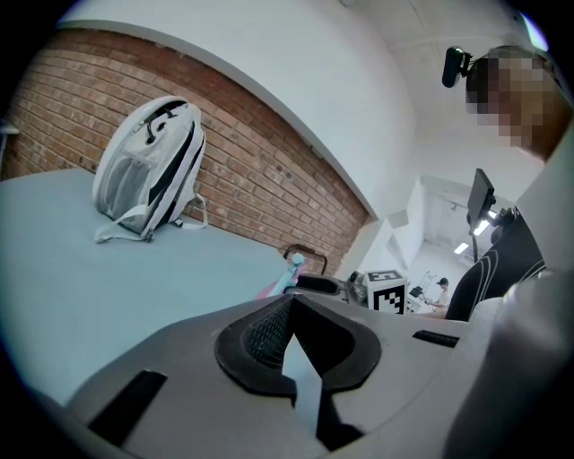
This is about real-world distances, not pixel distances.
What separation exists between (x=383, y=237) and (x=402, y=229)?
834mm

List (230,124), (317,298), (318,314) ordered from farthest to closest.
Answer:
(230,124), (317,298), (318,314)

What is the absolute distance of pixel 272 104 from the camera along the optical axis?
511 mm

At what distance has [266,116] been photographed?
0.582 meters

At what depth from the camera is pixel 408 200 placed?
3.574ft

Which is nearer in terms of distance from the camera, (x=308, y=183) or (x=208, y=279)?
(x=208, y=279)

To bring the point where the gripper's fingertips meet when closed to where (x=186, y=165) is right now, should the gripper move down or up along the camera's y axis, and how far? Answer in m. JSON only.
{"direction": "up", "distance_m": 0.244}

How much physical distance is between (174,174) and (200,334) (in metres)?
0.411

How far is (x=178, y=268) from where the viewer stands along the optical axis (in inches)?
11.07

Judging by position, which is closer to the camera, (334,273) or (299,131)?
(299,131)

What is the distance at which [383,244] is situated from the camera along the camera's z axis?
143.1 centimetres

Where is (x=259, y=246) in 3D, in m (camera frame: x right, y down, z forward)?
(-0.173, 0.106, 0.764)

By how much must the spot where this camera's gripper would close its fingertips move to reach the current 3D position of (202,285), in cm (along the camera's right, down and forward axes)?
(-22.5, 8.9, 17.9)

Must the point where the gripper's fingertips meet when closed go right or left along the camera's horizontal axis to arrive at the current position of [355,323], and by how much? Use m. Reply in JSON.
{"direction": "right", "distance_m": 0.027}

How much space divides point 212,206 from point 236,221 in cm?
15.2

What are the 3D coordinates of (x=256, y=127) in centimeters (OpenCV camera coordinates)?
(-16.7, -51.4, 58.6)

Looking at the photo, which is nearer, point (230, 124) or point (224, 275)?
point (224, 275)

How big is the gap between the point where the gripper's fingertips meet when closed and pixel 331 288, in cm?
16.1

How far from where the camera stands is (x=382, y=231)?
1.304m

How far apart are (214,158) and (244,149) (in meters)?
0.151

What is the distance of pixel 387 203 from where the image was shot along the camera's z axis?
123.1 centimetres

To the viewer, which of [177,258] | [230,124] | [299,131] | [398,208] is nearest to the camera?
[177,258]

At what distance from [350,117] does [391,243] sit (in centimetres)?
216.8

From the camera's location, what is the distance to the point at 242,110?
51.7 cm

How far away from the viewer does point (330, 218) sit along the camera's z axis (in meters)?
1.085

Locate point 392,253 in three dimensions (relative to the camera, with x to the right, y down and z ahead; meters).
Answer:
(2.174, 0.526, 2.454)

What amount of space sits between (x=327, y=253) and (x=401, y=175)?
4.010ft
